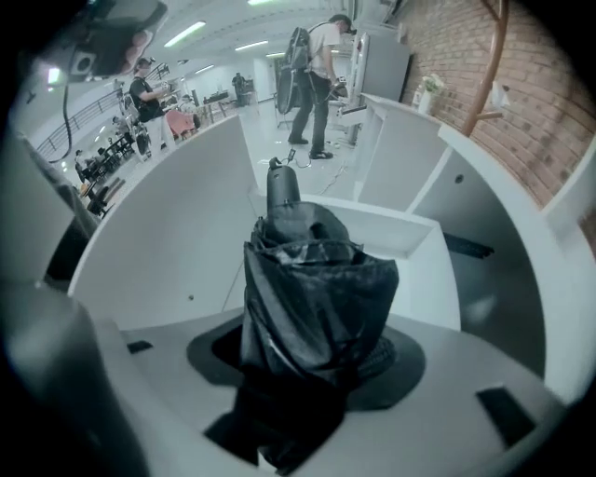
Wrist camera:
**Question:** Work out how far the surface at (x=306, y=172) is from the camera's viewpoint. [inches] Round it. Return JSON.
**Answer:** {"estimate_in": 54}

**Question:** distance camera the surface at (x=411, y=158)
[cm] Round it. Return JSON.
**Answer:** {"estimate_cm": 56}

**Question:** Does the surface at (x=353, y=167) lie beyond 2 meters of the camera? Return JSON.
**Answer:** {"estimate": false}

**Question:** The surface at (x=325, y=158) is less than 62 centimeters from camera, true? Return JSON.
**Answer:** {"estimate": false}

